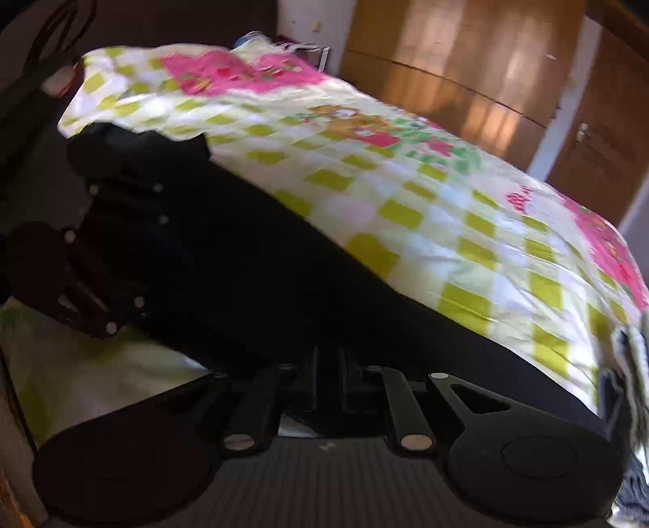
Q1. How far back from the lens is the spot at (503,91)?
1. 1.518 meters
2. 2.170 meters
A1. 1

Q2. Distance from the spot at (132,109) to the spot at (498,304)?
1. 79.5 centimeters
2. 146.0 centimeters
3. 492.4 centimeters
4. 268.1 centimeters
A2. 1

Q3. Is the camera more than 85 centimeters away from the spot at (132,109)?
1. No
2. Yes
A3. 1

